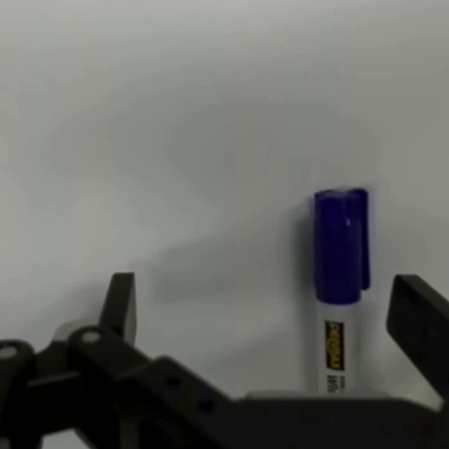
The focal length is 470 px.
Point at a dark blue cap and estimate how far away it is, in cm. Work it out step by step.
Location: (339, 206)
Endpoints: (338, 190), (341, 304)
Size in pixels = √((341 - 338)² + (304 - 190)²) = 114 px
True size ≈ 3.8 cm
Distance = focal length × true size / size in pixels = 470 × 3.8 / 114 = 15.7 cm
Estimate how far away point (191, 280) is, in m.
0.173
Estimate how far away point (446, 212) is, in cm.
16.8
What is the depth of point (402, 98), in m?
0.157
